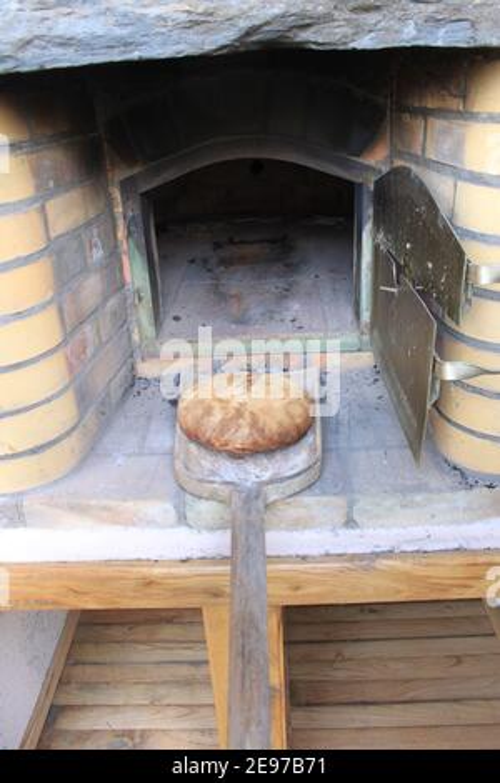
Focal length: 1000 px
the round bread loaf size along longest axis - 25 cm
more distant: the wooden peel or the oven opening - the oven opening
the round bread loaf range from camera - 190 cm
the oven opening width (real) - 50 cm
